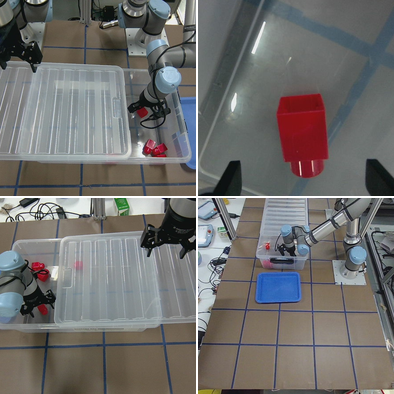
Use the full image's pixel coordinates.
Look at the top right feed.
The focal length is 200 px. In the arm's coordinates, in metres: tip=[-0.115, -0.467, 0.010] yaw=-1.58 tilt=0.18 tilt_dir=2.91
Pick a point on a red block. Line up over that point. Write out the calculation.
Red block: at (302, 132)
Where the gripper would land: (302, 164)
Gap right in the picture ≈ 0.000 m
Gap up in the picture ≈ 0.038 m
Picture right, in the arm's axes = (cos(yaw), sin(yaw)) = (cos(-1.58), sin(-1.58)) = (-0.009, -1.000)
Picture up, in the arm's axes = (-sin(yaw), cos(yaw)) = (1.000, -0.009)
Move = gap right × picture right + gap up × picture up = 0.000 × (-0.009, -1.000) + 0.038 × (1.000, -0.009) = (0.038, 0.000) m
Goal = tip + move = (-0.115, -0.467) + (0.038, 0.000) = (-0.077, -0.467) m
Length of the move = √(0.038² + 0.000²) = 0.038 m
Lined up before the move (within 0.02 m)? 0.038 ≥ 0.02, so no
